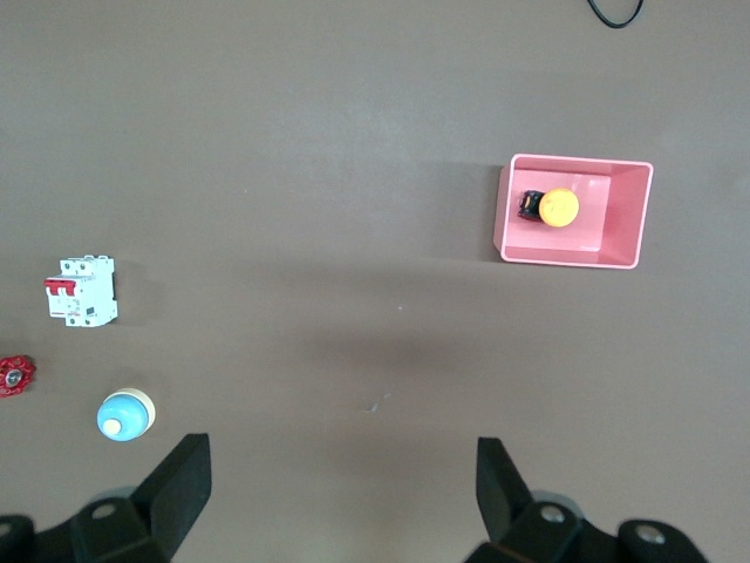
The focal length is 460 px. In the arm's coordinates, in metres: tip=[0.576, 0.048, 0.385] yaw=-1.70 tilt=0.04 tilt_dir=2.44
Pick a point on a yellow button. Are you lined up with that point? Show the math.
Yellow button: pixel (558, 205)
Spot straight below the gripper: (373, 283)
Offset right in the image ≈ 0.187 m
Offset up in the image ≈ 0.090 m
Image right, in the arm's axes = (cos(yaw), sin(yaw)) = (cos(-1.70), sin(-1.70)) = (-0.129, -0.992)
Image up, in the arm's axes = (-sin(yaw), cos(yaw)) = (0.992, -0.129)
Move = offset right * image right + offset up * image up = 0.187 * (-0.129, -0.992) + 0.090 * (0.992, -0.129) = (0.065, -0.197) m
Goal = tip + move = (0.576, 0.048) + (0.065, -0.197) = (0.641, -0.149) m
Length of the move = sqrt(0.065^2 + (-0.197)^2) = 0.207 m
Lined up (within 0.02 m)? 0.207 >= 0.02, so no
